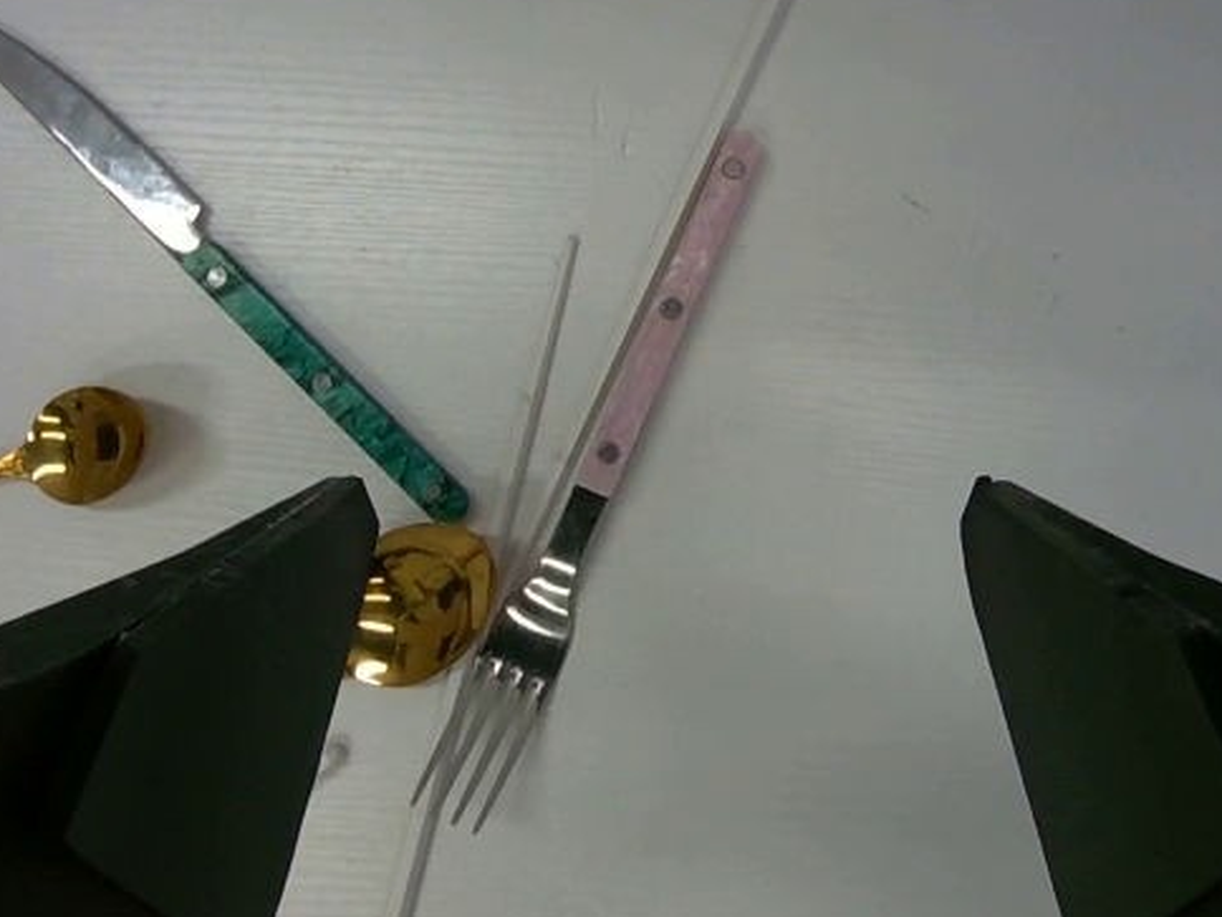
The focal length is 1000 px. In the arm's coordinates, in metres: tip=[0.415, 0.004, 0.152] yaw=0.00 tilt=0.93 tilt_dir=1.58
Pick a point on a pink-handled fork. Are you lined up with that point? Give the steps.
Pink-handled fork: pixel (665, 329)
Where the gripper would land if lowered straight down: (675, 469)
Error right in the picture ≈ -0.002 m
Error up in the picture ≈ 0.042 m
Picture right, in the arm's axes = (cos(yaw), sin(yaw)) = (cos(0.00), sin(0.00)) = (1.000, 0.000)
Picture up, in the arm's axes = (-sin(yaw), cos(yaw)) = (0.000, 1.000)
Move = error right * picture right + error up * picture up = -0.002 * (1.000, 0.000) + 0.042 * (0.000, 1.000) = (-0.002, 0.042) m
Target = tip + move = (0.415, 0.004) + (-0.002, 0.042) = (0.413, 0.046) m
Length of the move = sqrt((-0.002)^2 + 0.042^2) = 0.042 m
Lined up (within 0.02 m)? 0.042 >= 0.02, so no
